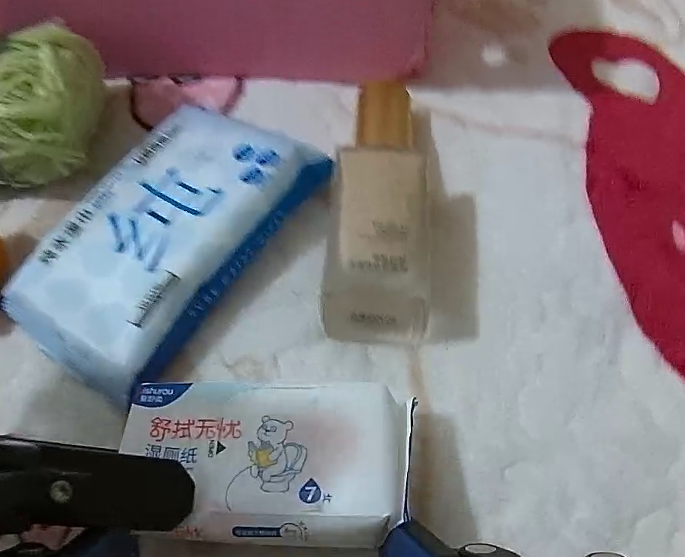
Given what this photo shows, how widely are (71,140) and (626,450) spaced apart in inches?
9.46

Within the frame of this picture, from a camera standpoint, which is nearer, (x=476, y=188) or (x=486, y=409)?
(x=486, y=409)

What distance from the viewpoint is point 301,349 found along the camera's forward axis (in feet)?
0.631

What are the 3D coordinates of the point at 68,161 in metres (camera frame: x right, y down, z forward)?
(-0.114, -0.055, 0.224)

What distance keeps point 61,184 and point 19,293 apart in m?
0.070

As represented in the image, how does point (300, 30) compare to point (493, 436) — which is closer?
point (493, 436)

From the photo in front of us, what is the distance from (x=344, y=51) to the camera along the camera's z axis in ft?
0.801

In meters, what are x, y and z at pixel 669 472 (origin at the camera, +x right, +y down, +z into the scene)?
(0.111, 0.057, 0.161)

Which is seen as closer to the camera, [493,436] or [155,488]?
[155,488]

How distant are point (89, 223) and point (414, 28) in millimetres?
153

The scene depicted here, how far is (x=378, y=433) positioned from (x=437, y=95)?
171mm

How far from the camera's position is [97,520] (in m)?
0.101

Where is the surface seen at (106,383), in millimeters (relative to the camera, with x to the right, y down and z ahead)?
(-76, 33, 173)

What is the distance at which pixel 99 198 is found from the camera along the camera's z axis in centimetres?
21.4

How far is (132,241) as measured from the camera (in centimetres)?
20.0

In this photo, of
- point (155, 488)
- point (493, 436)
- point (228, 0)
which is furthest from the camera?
point (228, 0)

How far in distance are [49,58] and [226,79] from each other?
88 millimetres

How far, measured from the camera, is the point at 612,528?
0.153 m

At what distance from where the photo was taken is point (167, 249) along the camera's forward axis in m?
0.194

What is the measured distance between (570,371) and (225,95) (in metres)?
0.192

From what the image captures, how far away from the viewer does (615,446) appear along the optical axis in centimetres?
16.7

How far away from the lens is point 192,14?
0.235m

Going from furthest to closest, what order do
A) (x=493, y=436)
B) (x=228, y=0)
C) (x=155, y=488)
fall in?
(x=228, y=0), (x=493, y=436), (x=155, y=488)
